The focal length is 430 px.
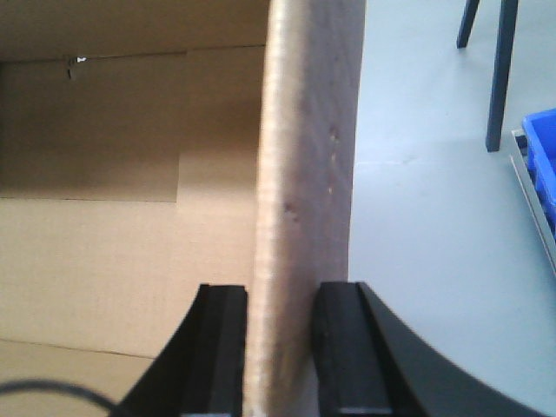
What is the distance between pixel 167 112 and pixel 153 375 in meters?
0.314

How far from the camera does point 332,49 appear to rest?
0.129m

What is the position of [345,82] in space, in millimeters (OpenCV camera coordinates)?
(24, -40, 154)

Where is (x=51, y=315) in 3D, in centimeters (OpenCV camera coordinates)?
(-18.9, 10.2, 36.7)

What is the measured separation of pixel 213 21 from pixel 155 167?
122 millimetres

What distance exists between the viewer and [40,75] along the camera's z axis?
16.14 inches

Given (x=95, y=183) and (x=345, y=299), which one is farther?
(x=95, y=183)

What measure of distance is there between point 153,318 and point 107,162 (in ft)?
0.454

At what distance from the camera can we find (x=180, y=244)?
1.146ft

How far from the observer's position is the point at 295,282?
0.326ft

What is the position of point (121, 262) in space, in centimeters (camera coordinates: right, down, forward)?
(-12.8, 5.6, 35.6)

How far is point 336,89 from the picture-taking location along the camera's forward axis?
140 millimetres

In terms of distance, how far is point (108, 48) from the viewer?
35.4 cm

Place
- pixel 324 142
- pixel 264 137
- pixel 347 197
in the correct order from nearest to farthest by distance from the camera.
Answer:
pixel 264 137 < pixel 324 142 < pixel 347 197

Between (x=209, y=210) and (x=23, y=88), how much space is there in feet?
0.752

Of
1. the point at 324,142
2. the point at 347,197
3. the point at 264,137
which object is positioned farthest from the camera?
the point at 347,197

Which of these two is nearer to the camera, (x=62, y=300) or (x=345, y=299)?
(x=345, y=299)

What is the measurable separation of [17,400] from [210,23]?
0.279 m

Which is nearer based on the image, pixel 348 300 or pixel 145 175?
pixel 348 300

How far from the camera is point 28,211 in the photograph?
394 mm

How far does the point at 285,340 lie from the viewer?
3.72 inches

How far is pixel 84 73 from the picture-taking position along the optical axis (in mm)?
398

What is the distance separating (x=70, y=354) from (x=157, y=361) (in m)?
0.319
